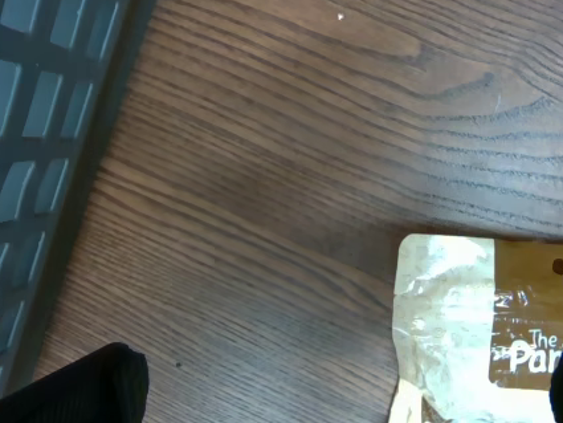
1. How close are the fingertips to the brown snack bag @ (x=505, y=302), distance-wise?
0.120 meters
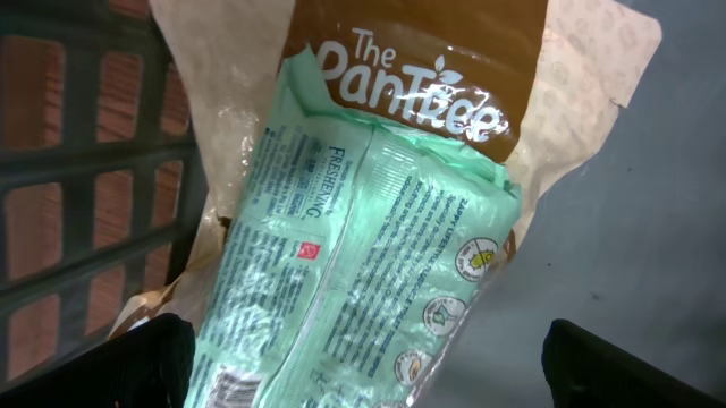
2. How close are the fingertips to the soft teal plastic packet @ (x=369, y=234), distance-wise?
0.026 meters
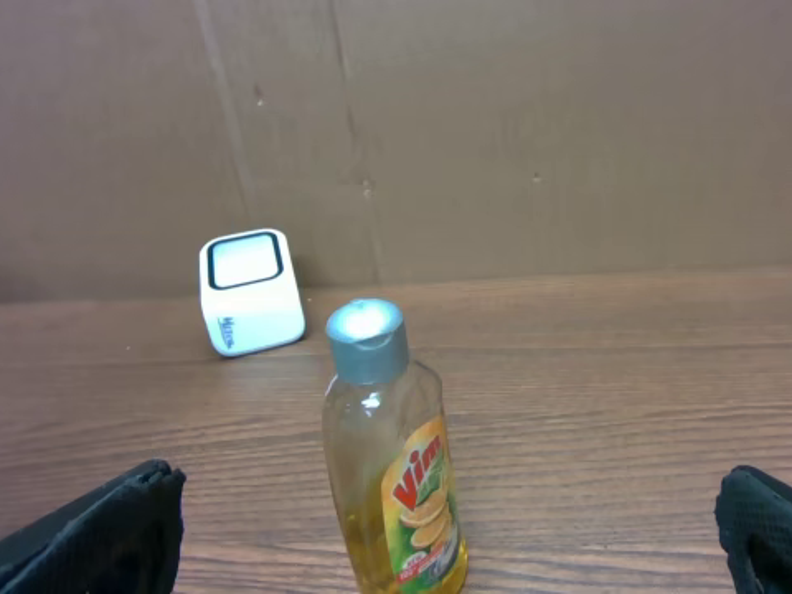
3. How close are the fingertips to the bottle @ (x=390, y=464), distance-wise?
0.134 meters
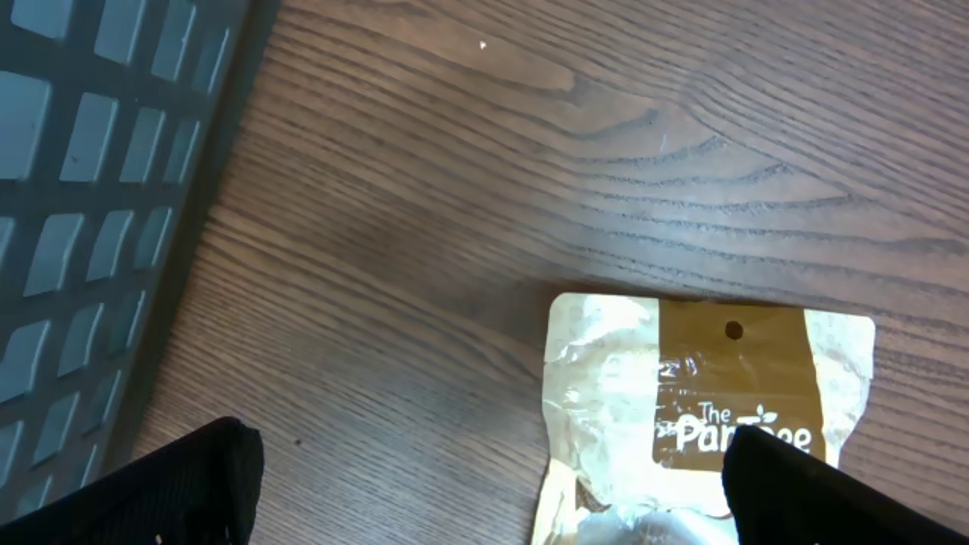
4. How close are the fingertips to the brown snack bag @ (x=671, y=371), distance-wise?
0.120 meters
